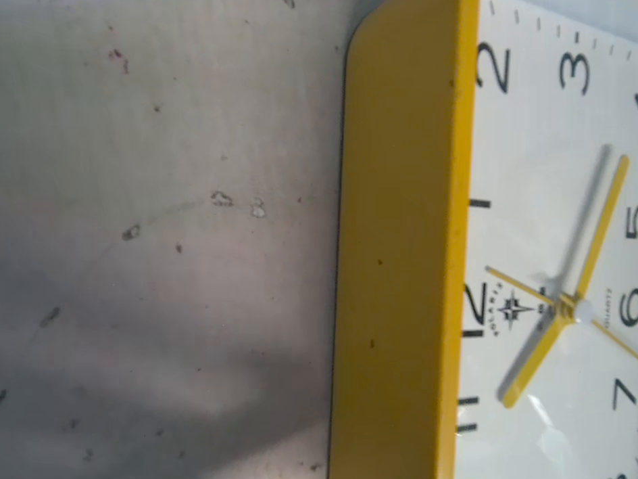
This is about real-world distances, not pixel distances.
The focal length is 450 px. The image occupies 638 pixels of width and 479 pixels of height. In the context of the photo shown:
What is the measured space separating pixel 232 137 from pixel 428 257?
2.01 inches

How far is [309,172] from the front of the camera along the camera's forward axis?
4.43 inches

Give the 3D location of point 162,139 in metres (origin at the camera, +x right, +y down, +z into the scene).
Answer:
(-0.034, -0.020, 0.098)

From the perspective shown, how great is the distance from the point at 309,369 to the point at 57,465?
0.057m

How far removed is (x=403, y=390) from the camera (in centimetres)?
8.9

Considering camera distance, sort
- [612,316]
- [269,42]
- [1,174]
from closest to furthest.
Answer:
1. [1,174]
2. [269,42]
3. [612,316]

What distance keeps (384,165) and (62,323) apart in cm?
7.3

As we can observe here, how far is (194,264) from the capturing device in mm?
102

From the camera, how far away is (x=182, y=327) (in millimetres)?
101

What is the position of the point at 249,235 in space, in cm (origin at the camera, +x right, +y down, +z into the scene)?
(-1.6, 0.0, 10.7)

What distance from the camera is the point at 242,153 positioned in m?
0.105

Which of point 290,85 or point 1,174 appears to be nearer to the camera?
point 1,174

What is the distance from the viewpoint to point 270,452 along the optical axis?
11.0cm

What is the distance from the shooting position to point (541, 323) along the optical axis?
0.387 ft

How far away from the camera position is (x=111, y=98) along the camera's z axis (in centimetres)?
9.4

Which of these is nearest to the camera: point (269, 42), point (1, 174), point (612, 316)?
point (1, 174)

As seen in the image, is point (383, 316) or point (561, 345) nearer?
point (383, 316)

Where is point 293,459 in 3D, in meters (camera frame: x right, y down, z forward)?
(-0.006, 0.052, 0.113)

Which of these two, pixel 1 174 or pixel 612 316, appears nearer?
pixel 1 174

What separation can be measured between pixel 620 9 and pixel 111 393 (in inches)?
5.72

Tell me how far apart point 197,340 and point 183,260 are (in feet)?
0.056

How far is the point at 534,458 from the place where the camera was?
0.117 m

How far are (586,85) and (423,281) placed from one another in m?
0.076
